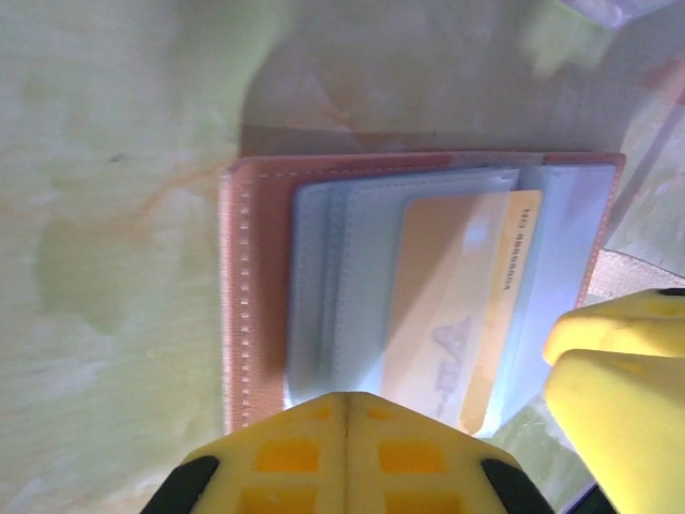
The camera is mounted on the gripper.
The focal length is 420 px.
Comparing the spot at pixel <415, 433> with the spot at pixel <405, 394>, the object at greater depth is the spot at pixel <405, 394>.
The distance between the lens and the spot at pixel <363, 196> is 0.083 m.
Of the spot at pixel <670, 401> and the spot at pixel <419, 374>, nearest the camera position is the spot at pixel <670, 401>.
From the viewpoint of this photo, the spot at pixel <571, 381> is 0.097 m away.
